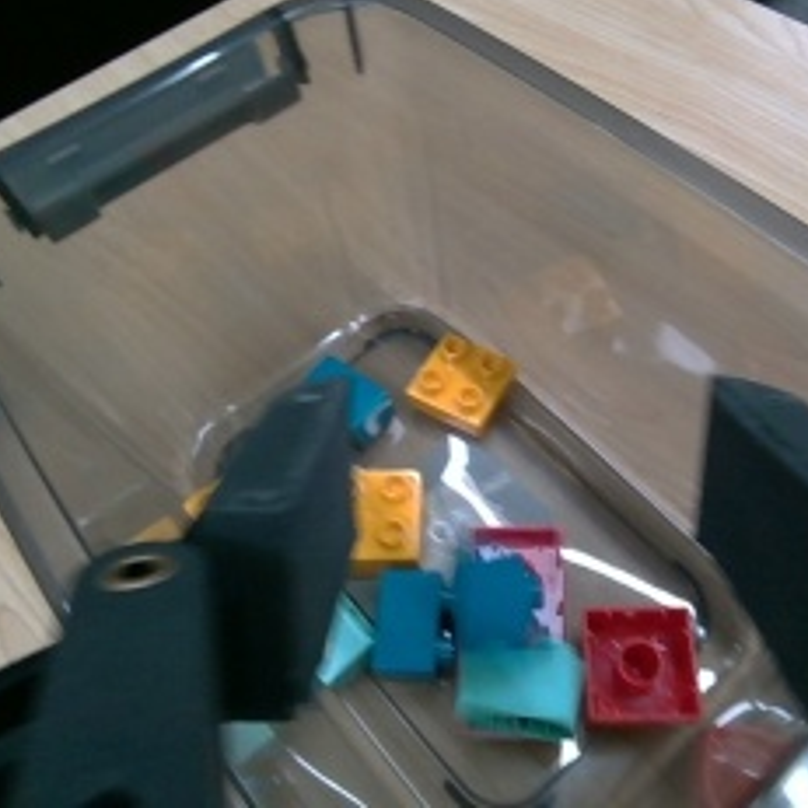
Toward which side of the frame must the red brick at column 638, row 662 be moved to get to the orange brick at column 463, row 383? Say left or right. Left
Does the orange brick at column 463, row 383 have a width smaller than 7 cm? Yes
With respect to the image's vertical axis, is the orange brick at column 463, row 383 displaced down or up from the red brick at column 638, row 662? Up
